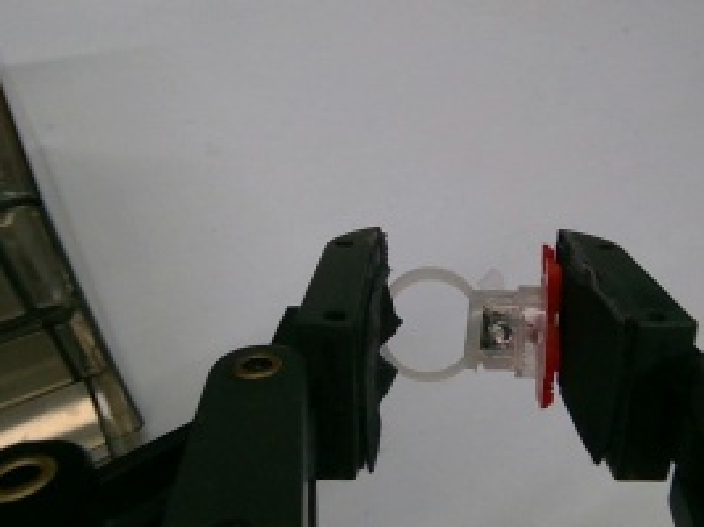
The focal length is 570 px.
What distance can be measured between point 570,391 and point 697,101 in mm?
325

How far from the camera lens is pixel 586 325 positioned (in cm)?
8.6

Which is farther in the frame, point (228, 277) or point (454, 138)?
point (454, 138)

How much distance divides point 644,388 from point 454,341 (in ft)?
0.457

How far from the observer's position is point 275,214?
23.9 centimetres

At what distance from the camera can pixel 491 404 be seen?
200mm

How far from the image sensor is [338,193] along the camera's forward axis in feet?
0.822

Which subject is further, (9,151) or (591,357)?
(9,151)

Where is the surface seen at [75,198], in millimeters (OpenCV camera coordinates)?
(-103, -24, 232)

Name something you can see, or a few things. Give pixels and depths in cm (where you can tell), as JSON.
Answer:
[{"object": "white table", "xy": [610, 130], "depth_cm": 30.4}, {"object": "small clear plastic ring", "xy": [425, 322]}]

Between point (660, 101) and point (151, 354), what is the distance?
12.28 inches

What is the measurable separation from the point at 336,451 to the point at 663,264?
22.5cm

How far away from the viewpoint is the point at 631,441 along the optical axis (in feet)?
0.253

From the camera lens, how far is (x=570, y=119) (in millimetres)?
304

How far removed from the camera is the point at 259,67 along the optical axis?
0.960ft

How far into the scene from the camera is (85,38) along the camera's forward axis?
0.945 ft

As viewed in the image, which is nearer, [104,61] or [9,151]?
[9,151]

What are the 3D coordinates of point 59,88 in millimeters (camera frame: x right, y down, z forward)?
(-124, -75, 266)
